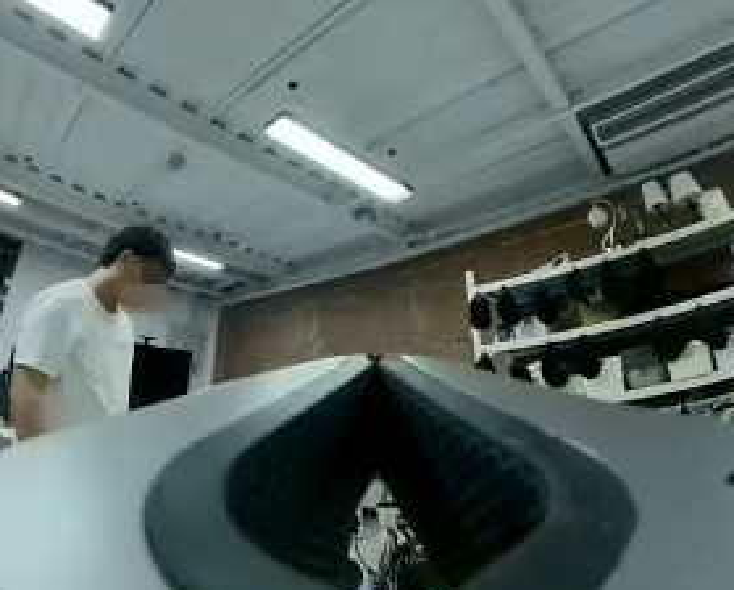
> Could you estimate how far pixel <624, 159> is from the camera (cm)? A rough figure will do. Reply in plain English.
Close to 257 centimetres.
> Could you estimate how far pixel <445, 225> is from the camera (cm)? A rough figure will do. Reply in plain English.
Close to 409 centimetres.
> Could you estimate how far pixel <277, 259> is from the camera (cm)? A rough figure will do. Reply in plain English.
Close to 539 centimetres.
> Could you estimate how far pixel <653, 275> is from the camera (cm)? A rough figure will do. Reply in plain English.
Close to 219 centimetres.
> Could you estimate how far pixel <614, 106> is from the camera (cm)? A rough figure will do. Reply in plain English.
Close to 220 centimetres.
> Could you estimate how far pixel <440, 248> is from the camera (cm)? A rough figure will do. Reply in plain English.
Close to 402 centimetres.
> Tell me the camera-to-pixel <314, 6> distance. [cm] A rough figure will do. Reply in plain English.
Estimated at 163 centimetres.
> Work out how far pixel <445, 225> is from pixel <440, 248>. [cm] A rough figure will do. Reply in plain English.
roughly 28 centimetres
